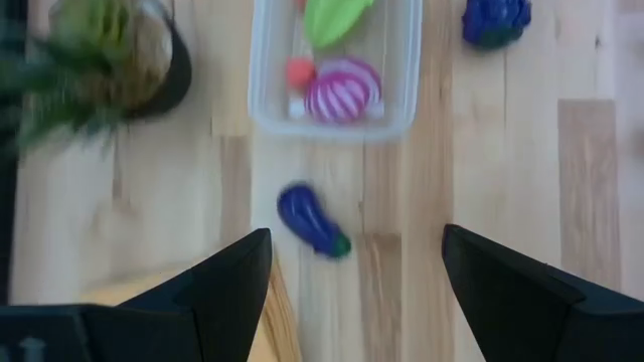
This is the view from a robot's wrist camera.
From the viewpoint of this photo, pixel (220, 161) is 11.6 inches away.
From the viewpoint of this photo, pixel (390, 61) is 11.3 inches away.
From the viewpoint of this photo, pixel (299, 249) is 11.2 inches away.
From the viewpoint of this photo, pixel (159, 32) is 9.5 inches away.
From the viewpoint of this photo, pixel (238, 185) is 11.5 inches away.
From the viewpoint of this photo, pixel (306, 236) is 10.2 inches away.
